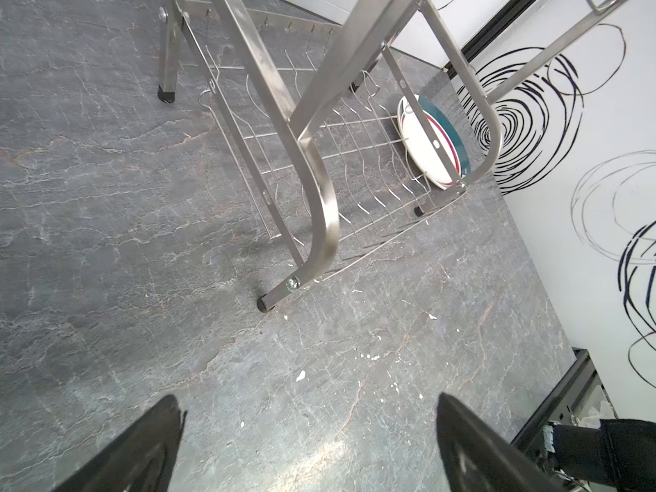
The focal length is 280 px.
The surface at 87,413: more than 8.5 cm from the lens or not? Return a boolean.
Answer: True
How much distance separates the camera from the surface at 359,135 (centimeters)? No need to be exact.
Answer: 45 cm.
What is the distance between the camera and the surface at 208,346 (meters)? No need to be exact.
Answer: 0.23 m.
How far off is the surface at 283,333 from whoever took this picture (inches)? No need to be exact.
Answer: 11 in.
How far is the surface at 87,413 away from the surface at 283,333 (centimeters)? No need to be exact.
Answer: 15 cm.
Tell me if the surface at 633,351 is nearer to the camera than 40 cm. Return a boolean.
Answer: False
